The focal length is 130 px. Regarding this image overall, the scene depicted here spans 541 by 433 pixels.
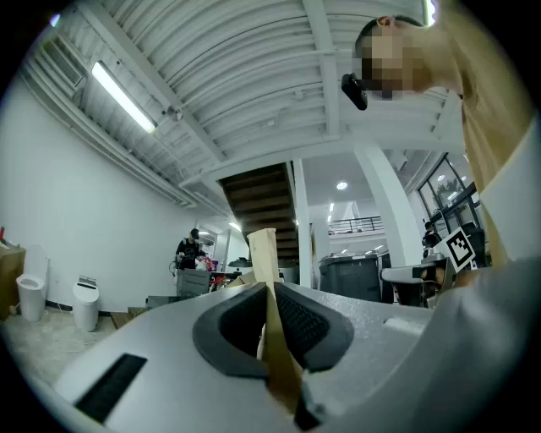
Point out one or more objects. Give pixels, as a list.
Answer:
- box (262, 253)

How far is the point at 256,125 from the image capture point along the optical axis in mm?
1525

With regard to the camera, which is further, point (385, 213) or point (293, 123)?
point (293, 123)

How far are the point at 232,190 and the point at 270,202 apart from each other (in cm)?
83.2

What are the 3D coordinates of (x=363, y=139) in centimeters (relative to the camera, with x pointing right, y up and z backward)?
(117.2, 99.4, -126.8)

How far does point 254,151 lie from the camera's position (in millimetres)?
1747

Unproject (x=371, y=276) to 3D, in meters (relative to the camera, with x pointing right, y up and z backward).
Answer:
(0.955, -0.560, -0.966)

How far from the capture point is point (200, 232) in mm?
3369

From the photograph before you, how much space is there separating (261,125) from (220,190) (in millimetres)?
1511

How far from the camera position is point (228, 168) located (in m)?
1.946

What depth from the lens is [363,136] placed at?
1287 millimetres

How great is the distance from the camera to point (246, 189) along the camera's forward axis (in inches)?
96.38

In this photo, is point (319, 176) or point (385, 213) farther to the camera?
point (319, 176)

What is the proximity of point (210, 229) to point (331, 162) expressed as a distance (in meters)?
4.998

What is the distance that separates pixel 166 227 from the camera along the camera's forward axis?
7.887 ft

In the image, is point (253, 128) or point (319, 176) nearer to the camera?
point (253, 128)

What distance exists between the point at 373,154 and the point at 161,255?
396.0 cm

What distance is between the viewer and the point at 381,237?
6.005 m
